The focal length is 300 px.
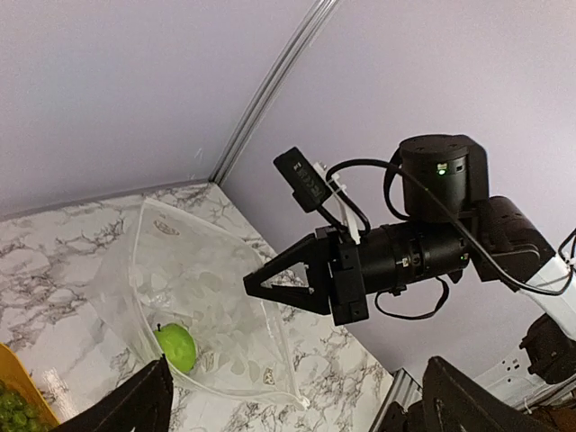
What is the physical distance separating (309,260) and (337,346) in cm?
46.5

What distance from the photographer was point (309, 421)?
1.495 feet

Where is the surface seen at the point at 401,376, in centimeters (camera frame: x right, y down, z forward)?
(27.2, 38.9, 66.5)

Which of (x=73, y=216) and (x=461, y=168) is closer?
(x=461, y=168)

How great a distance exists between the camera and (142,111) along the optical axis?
508mm

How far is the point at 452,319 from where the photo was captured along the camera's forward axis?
23.63 inches

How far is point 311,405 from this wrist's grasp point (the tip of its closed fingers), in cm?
48.4

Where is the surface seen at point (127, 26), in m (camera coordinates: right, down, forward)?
(-0.259, -0.304, 0.357)

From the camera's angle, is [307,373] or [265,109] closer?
[307,373]

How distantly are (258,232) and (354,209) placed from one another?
559 millimetres

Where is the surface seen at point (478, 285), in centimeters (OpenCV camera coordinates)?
(39.5, 13.6, 55.9)

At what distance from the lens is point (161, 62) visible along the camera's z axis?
459mm

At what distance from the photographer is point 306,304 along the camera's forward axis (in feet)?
0.837

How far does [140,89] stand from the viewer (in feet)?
1.540

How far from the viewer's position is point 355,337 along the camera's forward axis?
2.409 ft

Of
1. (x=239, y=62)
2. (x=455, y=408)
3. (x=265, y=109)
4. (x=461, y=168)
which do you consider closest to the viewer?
(x=455, y=408)

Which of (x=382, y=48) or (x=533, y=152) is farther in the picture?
(x=382, y=48)

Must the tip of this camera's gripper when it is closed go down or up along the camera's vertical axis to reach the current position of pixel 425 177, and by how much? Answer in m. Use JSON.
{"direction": "up", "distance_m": 0.086}

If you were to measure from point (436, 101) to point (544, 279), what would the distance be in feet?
1.442

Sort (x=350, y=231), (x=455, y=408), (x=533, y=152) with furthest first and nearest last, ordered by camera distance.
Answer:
(x=533, y=152) → (x=350, y=231) → (x=455, y=408)

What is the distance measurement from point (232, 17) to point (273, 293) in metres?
0.518

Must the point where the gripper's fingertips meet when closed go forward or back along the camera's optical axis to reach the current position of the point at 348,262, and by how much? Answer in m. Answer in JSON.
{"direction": "forward", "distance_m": 0.124}

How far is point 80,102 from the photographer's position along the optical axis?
1.283ft

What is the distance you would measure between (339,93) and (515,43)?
40.5cm

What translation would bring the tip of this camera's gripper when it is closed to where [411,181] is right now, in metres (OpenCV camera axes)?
(0.091, -0.085, 0.130)

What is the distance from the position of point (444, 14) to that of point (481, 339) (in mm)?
715

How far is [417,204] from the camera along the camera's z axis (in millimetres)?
231
